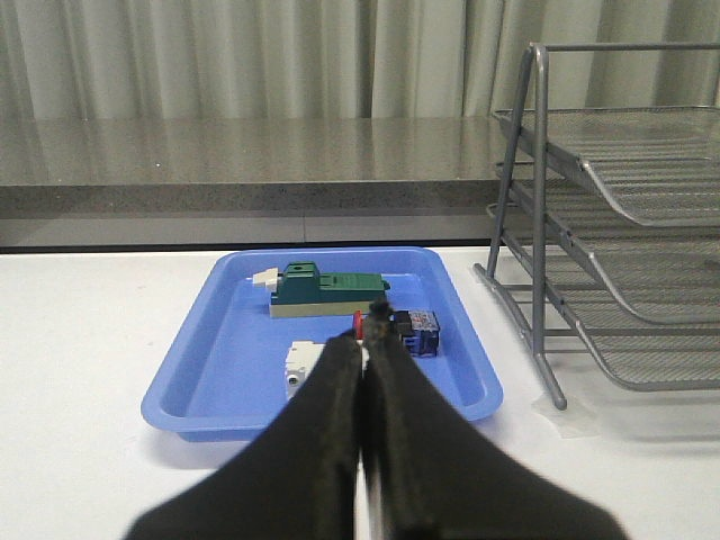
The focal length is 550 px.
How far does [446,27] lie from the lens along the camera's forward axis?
1.219 m

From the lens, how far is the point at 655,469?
374 millimetres

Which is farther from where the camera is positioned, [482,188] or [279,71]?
[279,71]

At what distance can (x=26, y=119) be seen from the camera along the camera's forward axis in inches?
49.77

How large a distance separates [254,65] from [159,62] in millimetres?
206

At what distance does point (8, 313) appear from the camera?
0.594m

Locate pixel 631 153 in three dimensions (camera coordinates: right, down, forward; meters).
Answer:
(0.276, -0.094, 0.568)

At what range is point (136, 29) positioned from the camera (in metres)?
1.219

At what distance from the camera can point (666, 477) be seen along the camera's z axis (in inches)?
14.45

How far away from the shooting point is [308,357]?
1.423 feet

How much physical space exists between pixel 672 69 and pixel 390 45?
655mm

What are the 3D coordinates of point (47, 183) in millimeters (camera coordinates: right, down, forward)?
(-407, -80, 723)

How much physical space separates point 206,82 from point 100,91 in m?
0.227

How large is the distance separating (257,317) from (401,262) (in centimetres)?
19.3

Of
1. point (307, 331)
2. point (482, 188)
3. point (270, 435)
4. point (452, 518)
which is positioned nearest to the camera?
point (452, 518)

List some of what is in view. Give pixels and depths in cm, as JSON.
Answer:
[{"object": "flat blue plastic tray", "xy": [215, 372], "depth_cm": 47.7}]

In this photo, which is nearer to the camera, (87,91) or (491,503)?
(491,503)

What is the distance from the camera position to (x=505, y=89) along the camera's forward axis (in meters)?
1.283
